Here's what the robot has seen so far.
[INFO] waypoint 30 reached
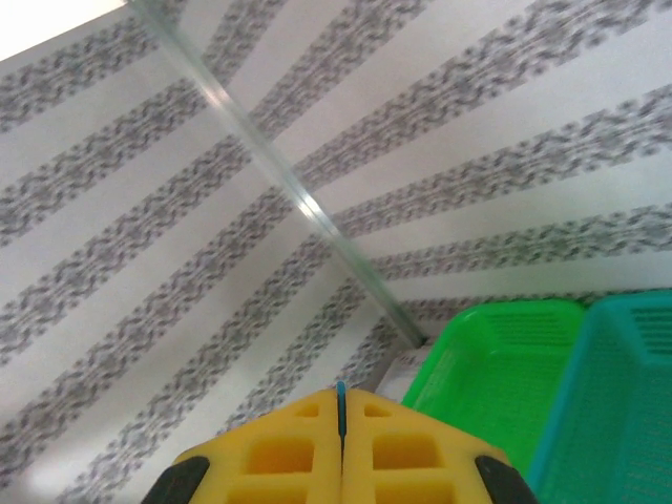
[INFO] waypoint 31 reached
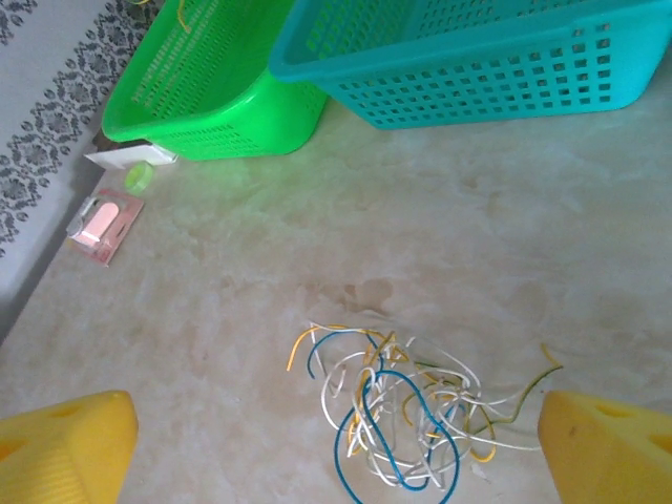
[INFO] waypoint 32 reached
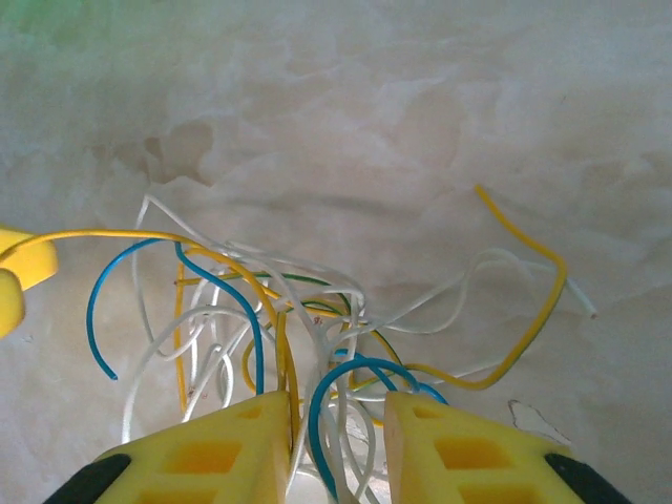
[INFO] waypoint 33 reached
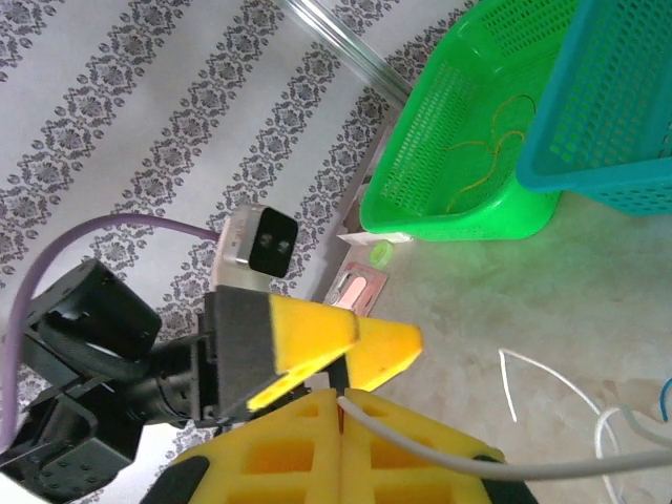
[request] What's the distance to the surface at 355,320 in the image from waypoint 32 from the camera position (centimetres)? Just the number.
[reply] 13.2
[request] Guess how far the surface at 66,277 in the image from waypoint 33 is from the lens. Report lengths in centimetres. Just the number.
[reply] 25.9
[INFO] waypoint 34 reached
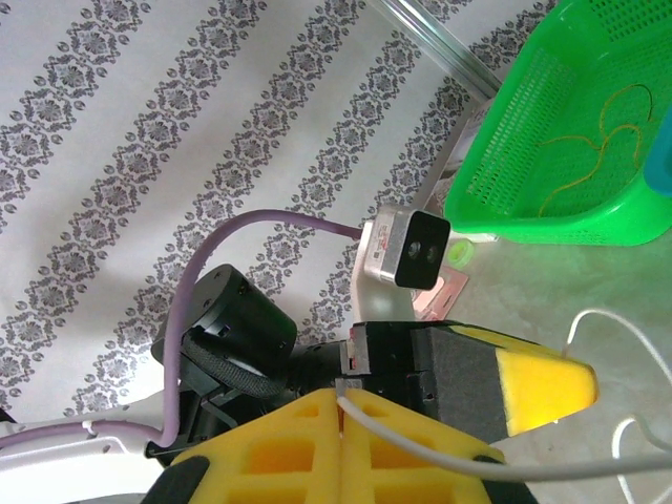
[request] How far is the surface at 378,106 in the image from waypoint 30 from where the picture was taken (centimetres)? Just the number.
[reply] 62.9
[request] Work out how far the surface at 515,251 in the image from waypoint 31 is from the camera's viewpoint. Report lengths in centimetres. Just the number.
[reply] 25.8
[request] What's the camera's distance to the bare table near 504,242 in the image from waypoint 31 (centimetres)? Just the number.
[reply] 26.4
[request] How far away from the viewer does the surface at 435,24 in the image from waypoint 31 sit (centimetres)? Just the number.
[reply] 38.1
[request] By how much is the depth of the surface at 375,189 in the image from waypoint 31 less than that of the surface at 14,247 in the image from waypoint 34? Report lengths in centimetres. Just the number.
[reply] 25.5
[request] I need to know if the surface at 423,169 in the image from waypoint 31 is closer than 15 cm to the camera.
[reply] No.
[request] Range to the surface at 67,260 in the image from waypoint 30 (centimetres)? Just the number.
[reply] 67.1
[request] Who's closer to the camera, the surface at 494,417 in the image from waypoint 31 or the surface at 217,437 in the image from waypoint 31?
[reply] surface at 494,417 in the image from waypoint 31
